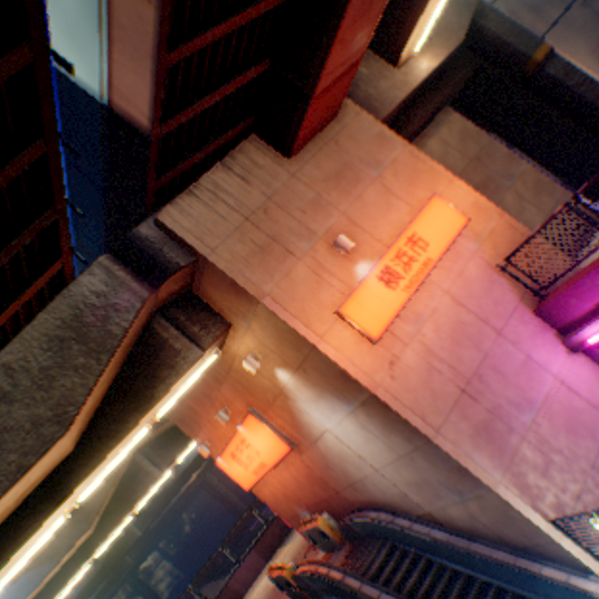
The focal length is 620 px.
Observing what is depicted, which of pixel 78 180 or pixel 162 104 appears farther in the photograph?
pixel 78 180

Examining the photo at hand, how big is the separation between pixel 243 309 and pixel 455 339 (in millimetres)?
4754

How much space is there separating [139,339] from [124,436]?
2228 mm

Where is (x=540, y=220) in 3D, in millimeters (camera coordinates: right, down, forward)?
(7688, -2566, 20508)

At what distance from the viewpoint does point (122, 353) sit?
42.0ft

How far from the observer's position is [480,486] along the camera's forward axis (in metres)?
12.8

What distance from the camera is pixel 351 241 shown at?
14.5 metres

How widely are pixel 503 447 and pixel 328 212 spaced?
6.39m

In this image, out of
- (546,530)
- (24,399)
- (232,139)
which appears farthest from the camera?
(232,139)

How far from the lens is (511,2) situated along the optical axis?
3203 cm

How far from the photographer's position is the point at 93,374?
11.8 m

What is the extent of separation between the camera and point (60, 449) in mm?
11598

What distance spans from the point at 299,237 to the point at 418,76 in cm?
743

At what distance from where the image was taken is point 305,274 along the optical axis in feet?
45.0

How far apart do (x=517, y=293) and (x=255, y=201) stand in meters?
6.57

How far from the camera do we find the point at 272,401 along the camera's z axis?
53.7 feet

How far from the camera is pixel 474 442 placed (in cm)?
1298

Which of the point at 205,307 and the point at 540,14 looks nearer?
the point at 205,307

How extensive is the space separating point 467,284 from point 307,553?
43.1 ft

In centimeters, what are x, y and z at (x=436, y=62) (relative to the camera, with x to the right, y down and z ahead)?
(403, -710, 1872)

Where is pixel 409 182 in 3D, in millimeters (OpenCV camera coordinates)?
(2714, -2974, 15758)

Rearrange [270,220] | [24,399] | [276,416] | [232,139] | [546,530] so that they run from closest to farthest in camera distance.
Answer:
[24,399] → [546,530] → [270,220] → [232,139] → [276,416]

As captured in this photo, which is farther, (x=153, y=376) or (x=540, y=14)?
(x=540, y=14)
